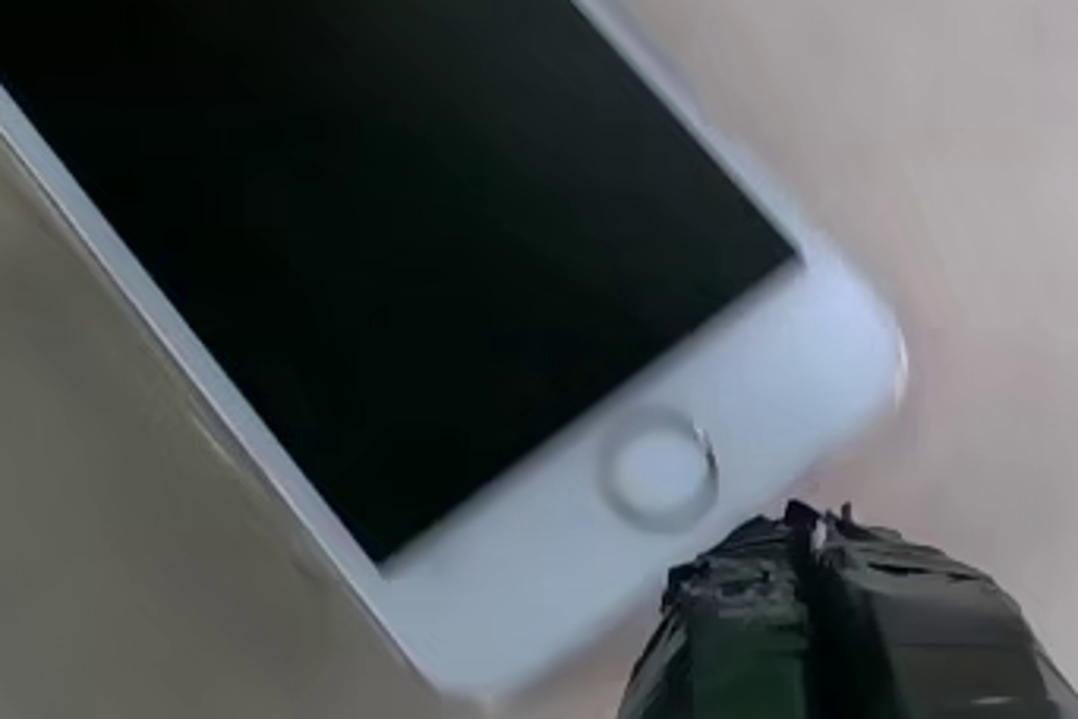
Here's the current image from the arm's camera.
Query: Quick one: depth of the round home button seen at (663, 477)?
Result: 11.2 centimetres.
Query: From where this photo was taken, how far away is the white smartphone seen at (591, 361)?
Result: 11.5 centimetres.
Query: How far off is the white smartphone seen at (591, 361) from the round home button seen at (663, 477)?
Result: 1.3 centimetres.
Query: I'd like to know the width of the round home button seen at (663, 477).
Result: 1.0 centimetres.
